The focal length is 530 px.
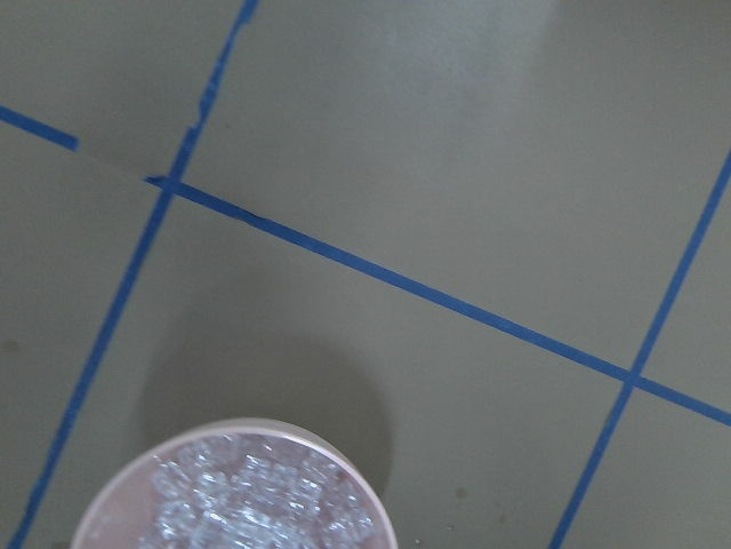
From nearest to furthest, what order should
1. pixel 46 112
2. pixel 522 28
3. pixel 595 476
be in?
pixel 46 112 < pixel 522 28 < pixel 595 476

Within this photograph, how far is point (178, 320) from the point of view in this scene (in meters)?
0.401

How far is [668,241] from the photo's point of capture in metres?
0.437

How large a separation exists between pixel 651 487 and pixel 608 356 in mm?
125

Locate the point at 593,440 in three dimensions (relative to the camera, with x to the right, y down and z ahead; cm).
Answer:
(19.1, 14.2, 44.4)

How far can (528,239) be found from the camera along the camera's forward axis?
1.392ft

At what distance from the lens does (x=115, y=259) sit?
39.4 cm

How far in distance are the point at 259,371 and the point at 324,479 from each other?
9.5 cm

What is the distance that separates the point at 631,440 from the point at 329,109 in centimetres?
37.1

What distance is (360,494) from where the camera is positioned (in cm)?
36.4

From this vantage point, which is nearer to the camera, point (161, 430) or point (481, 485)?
point (161, 430)

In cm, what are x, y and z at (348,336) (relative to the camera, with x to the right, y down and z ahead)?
(-1.4, 5.0, 41.6)

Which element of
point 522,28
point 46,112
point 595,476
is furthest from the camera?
point 595,476

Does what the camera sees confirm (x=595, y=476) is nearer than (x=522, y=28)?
No

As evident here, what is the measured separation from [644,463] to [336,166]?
36.1cm

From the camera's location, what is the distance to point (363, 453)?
0.424 m

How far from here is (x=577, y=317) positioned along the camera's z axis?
43.4 centimetres

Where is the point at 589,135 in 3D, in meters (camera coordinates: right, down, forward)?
(0.179, -0.110, 0.423)

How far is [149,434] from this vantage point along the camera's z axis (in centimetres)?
40.4

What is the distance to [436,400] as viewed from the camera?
42.7cm

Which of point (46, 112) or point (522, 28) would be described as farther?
point (522, 28)

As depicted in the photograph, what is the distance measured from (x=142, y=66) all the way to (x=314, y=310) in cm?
22.0

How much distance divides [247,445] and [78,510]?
0.149 metres
